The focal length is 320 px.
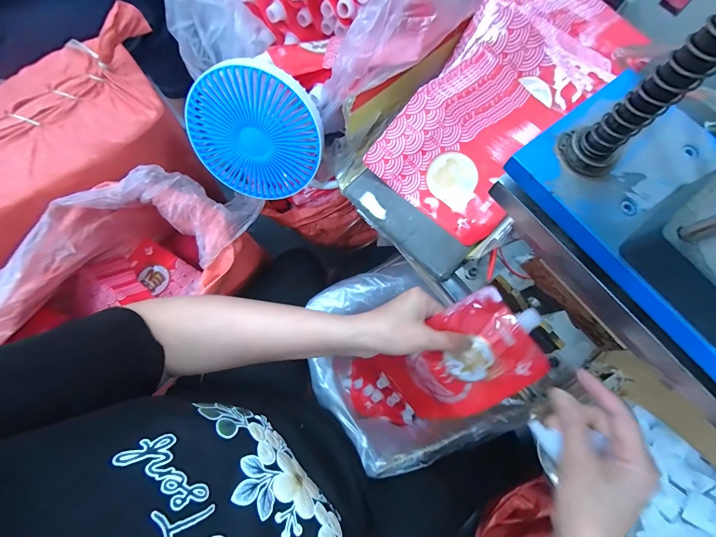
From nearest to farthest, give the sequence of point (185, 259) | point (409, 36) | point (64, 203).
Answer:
point (409, 36)
point (64, 203)
point (185, 259)

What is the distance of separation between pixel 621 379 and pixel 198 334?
449mm

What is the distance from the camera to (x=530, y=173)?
19.9cm

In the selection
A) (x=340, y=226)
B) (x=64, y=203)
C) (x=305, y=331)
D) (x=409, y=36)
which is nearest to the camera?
(x=305, y=331)

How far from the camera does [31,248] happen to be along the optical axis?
400 millimetres

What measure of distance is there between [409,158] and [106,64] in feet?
1.446

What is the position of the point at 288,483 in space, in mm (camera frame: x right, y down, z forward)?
(-49, 152, 228)

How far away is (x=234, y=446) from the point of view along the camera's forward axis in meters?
0.220

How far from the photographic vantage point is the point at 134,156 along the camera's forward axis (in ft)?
1.573

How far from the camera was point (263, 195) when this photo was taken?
0.458 m

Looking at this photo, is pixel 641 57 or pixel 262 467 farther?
pixel 641 57

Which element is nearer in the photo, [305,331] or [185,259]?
[305,331]

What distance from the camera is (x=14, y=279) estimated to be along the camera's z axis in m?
0.402

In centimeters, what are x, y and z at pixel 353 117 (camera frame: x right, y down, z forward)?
(-0.5, -18.4, 39.2)

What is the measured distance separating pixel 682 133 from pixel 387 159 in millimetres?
272

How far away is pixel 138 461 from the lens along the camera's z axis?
18.4cm

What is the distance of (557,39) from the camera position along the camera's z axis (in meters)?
0.394

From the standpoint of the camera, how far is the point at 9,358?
21.3 cm

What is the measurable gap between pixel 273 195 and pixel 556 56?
403 millimetres

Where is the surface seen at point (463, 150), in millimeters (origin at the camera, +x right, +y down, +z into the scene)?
(135, -152, 414)

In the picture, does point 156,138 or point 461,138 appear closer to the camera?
point 461,138

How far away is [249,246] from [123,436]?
0.431 metres

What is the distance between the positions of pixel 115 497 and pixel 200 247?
1.131 ft
